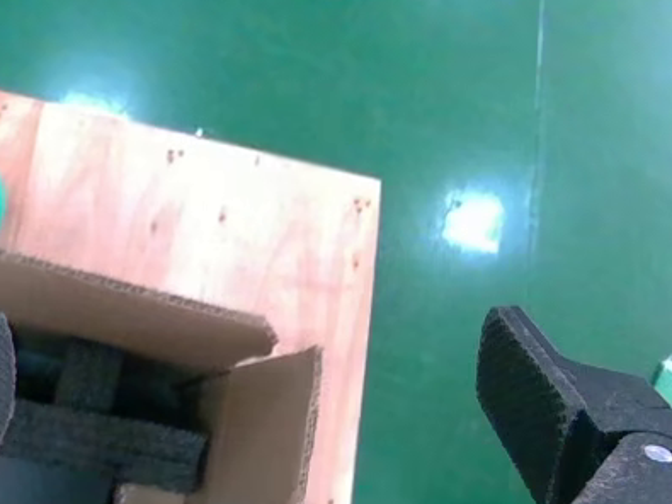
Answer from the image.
Where along the depth axis is the spot at (233, 106), counting from the camera in centimeters?
58 centimetres

Depth estimate for the spot at (349, 53), please. Report lengths in centimeters.
62 centimetres

How far away from the viewer does the spot at (569, 57) sit in centimeters?
69 centimetres

From the camera, how far is the spot at (463, 450) in centimeters?
60 centimetres

please estimate depth for the spot at (592, 229)
Report lengths in centimeters.
67 centimetres

What's the depth of the spot at (655, 166) in this frame in centimeters?
70 centimetres

